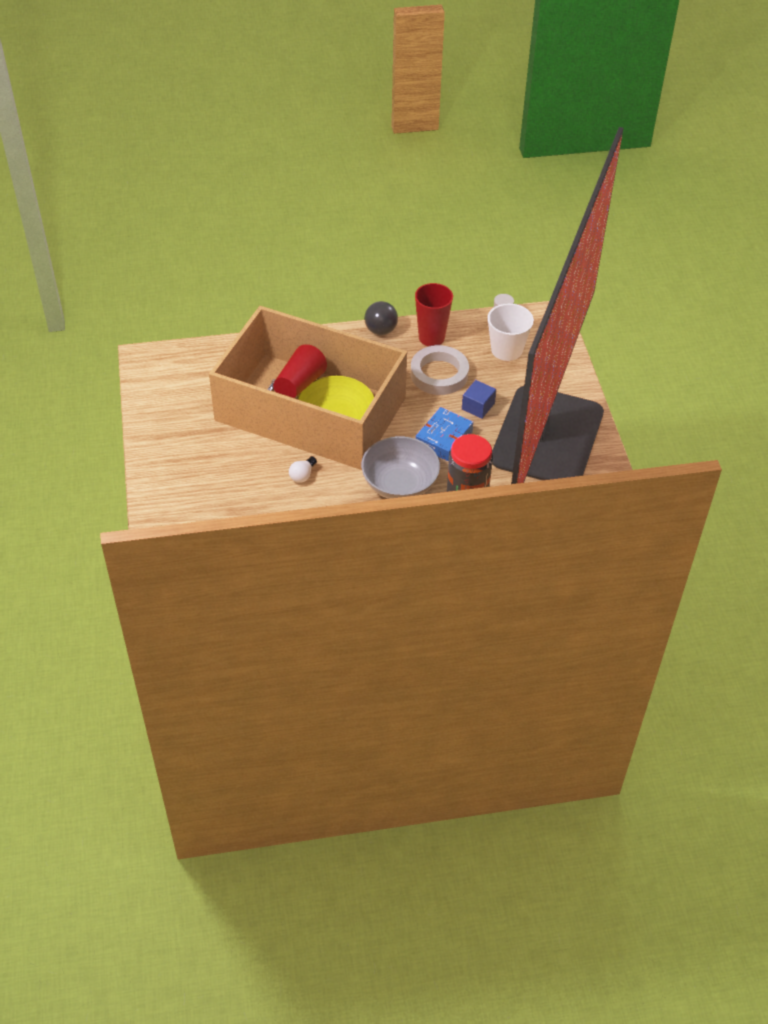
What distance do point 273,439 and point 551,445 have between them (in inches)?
19.97

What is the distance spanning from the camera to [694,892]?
264.5 cm

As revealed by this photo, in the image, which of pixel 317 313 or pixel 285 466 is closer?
pixel 285 466

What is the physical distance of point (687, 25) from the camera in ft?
15.516

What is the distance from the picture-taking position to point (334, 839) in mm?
2707

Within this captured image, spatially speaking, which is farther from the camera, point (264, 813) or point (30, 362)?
point (30, 362)

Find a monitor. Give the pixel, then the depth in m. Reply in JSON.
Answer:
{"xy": [552, 358], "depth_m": 2.140}

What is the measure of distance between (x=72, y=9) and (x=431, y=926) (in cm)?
358.9

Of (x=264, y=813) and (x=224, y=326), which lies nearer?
(x=264, y=813)

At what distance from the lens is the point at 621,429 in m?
3.455

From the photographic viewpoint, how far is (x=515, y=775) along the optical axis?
2.638 meters

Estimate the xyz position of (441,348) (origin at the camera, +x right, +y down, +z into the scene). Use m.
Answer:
(0.111, -0.315, 2.554)

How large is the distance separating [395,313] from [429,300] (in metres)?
0.070

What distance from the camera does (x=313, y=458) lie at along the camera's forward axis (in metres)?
2.365

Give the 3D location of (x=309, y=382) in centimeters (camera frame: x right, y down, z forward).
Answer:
(-13.6, -23.7, 242.8)

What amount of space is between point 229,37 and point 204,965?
10.803 ft

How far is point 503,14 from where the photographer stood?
187.41 inches

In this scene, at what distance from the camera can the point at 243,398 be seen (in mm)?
2374
